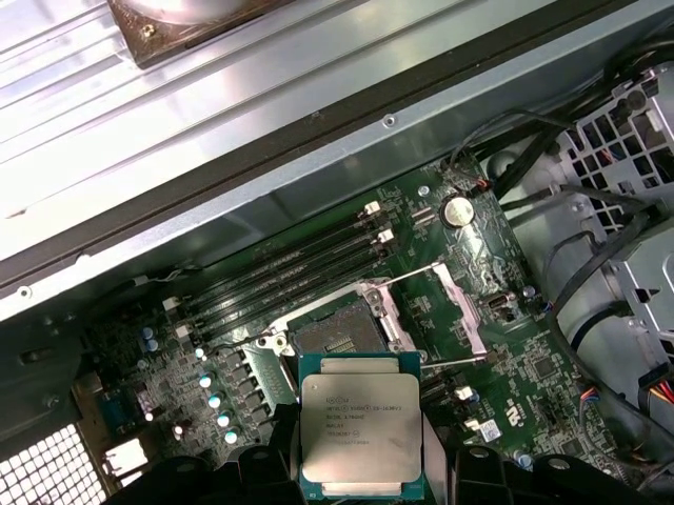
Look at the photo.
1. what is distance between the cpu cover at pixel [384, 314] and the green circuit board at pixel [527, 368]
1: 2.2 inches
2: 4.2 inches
2: 4.2 inches
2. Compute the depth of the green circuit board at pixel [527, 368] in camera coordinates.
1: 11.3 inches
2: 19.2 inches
1: 11.3 inches
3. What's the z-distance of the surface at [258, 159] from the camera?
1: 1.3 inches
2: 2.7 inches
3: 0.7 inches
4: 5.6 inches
4: 5.6 inches
